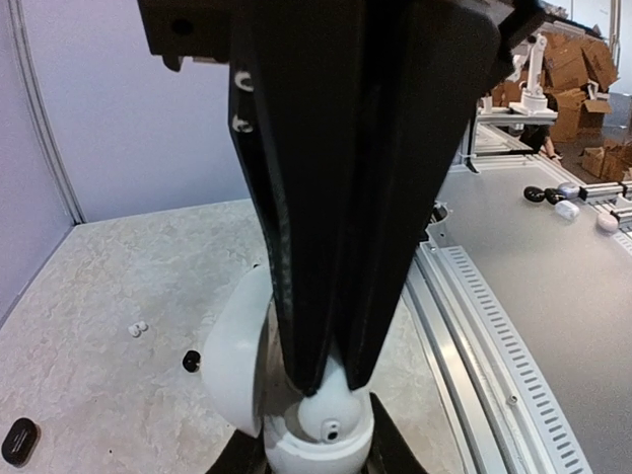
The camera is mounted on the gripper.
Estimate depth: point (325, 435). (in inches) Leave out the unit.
2.4
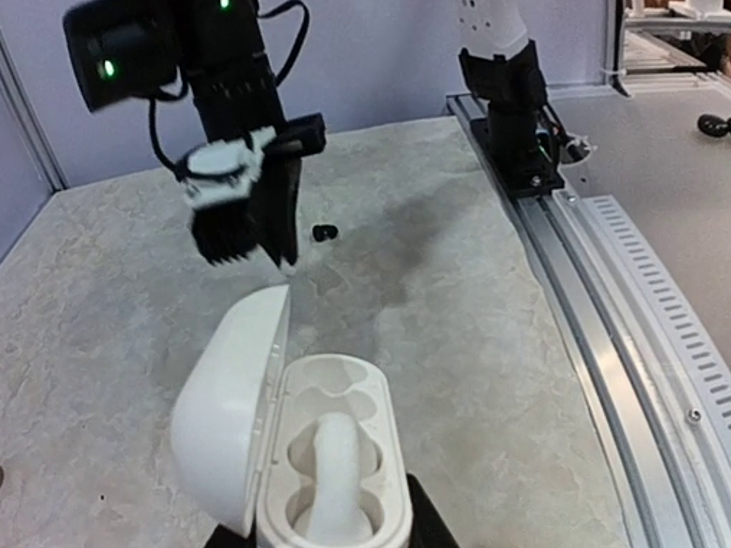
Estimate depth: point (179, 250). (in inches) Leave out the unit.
21.3
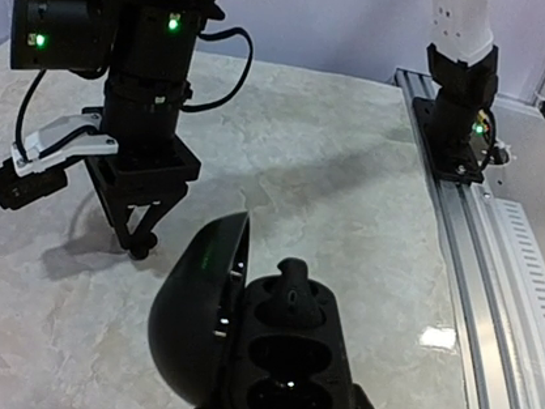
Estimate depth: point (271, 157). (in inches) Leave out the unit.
19.7
